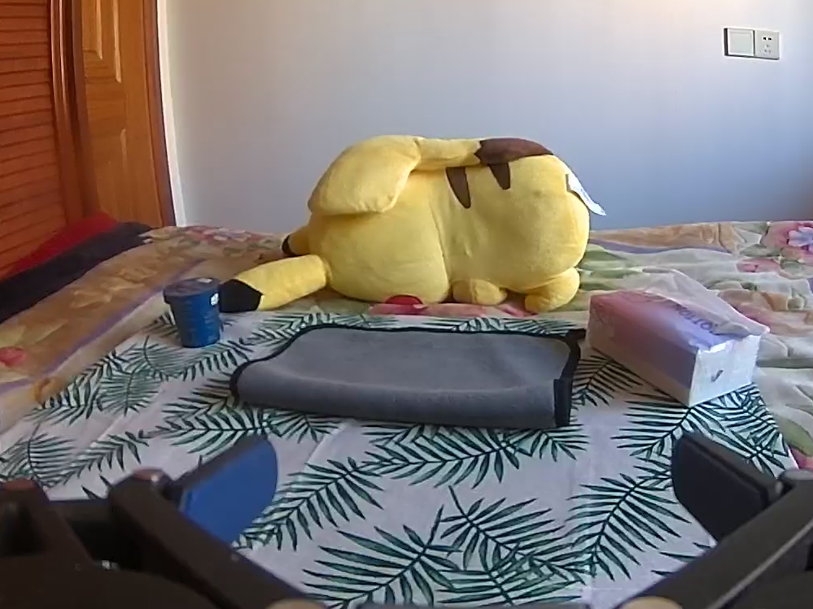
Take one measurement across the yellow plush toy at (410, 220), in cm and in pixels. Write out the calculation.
Real size ≈ 21.6 cm
Endpoints: (410, 137), (410, 296)
Apparent size = 296 − 137 = 159 px
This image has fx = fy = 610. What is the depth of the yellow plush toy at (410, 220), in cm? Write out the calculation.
Depth = focal length × real size ÷ apparent size = 610 × 21.6 ÷ 159 = 82.9 cm
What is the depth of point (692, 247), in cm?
97.6
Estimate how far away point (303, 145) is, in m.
1.865
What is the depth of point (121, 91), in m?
1.631
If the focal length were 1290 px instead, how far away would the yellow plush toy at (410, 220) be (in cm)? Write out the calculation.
Depth = focal length × real size ÷ apparent size = 1290 × 21.6 ÷ 159 = 175.2 cm
